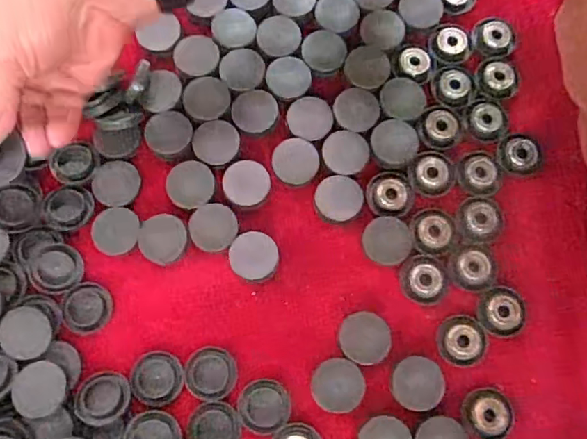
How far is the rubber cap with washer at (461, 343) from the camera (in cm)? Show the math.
Opposite edges: (461, 314), (461, 366)
Actual size ≈ 3.3 cm
Apparent size = 366 − 314 = 52 px
Focal length ≈ 530 px
Depth = focal length × actual size / apparent size = 530 × 3.3 / 52 = 33.6 cm
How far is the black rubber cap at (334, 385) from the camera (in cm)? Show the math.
Opposite edges: (338, 357), (338, 413)
Actual size ≈ 3.5 cm
Apparent size = 413 − 357 = 56 px
Depth = focal length × actual size / apparent size = 530 × 3.5 / 56 = 33.1 cm
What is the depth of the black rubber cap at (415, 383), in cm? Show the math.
Opposite edges: (417, 355), (417, 412)
Actual size ≈ 3.5 cm
Apparent size = 412 − 355 = 57 px
Depth = focal length × actual size / apparent size = 530 × 3.5 / 57 = 32.5 cm
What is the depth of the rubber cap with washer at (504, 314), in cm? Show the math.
Opposite edges: (502, 286), (502, 336)
Actual size ≈ 3.3 cm
Apparent size = 336 − 286 = 50 px
Depth = focal length × actual size / apparent size = 530 × 3.3 / 50 = 35.0 cm
